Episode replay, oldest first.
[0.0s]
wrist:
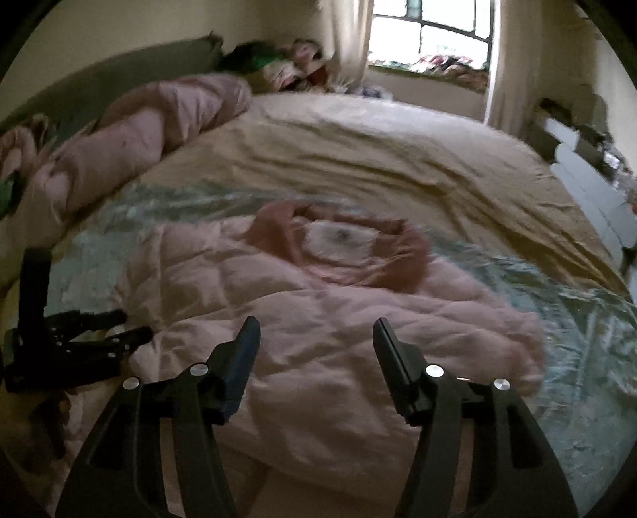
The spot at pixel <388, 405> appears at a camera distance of 0.144 metres.
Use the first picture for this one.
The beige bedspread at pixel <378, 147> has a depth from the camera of 0.591 metres.
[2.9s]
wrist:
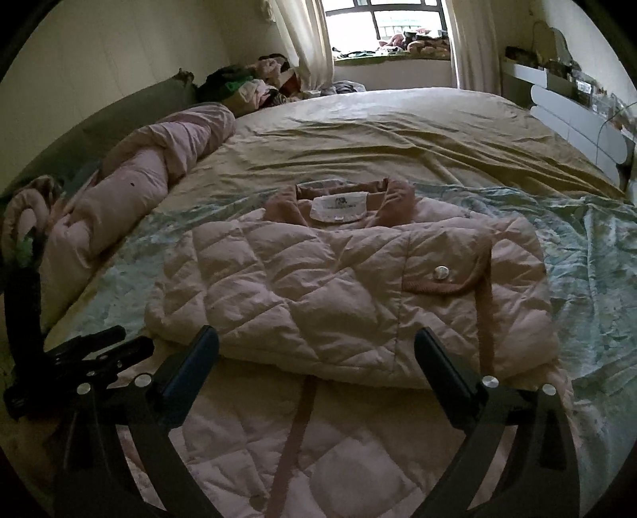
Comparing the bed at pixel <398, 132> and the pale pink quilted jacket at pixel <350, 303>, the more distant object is the bed.
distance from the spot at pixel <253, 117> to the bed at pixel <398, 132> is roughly 1.095 metres
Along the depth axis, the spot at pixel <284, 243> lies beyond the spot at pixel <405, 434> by 0.124 metres.
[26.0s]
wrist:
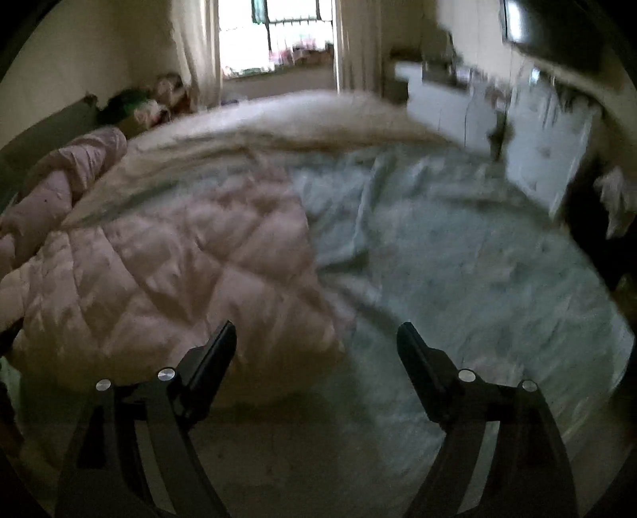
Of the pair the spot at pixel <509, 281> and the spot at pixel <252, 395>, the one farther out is the spot at pixel <509, 281>.
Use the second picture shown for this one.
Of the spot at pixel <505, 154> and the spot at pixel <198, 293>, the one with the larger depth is the spot at pixel <505, 154>.
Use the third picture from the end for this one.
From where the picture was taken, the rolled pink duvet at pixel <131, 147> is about 0.511 metres away.
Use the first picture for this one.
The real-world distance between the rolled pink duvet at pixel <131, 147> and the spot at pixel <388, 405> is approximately 0.833 metres.
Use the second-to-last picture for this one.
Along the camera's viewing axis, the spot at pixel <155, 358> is 0.248 metres out.
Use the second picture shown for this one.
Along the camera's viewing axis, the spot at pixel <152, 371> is 0.234 metres out.
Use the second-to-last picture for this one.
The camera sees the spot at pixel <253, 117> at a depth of 1.301 metres.
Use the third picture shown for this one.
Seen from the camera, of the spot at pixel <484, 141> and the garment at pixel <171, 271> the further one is the spot at pixel <484, 141>.
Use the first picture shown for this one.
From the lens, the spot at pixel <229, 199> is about 0.421 metres away.
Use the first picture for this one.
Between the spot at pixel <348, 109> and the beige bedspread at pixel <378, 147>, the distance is 0.522 metres.
